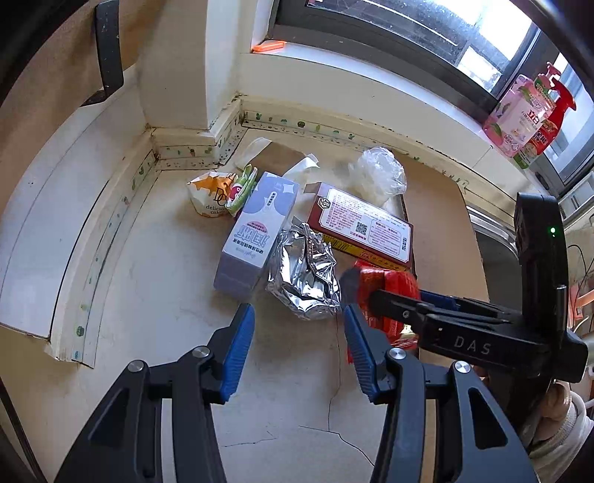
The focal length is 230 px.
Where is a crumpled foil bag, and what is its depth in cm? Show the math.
Position in the image: (304, 275)
Opposite edges: (276, 246), (339, 301)
Apparent span = sqrt((339 - 276)^2 + (301 - 246)^2) = 84 px
Real span: about 6.5 cm
Distance from the camera = focal length * real span / apparent span = 230 * 6.5 / 84 = 17.8 cm
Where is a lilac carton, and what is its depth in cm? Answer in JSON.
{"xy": [255, 230], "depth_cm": 18.1}
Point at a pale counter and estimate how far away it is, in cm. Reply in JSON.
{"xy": [155, 260], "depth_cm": 19.0}
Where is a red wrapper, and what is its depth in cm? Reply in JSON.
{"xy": [394, 282], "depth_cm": 17.2}
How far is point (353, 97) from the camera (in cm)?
26.4
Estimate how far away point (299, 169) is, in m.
0.218
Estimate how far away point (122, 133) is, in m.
0.169
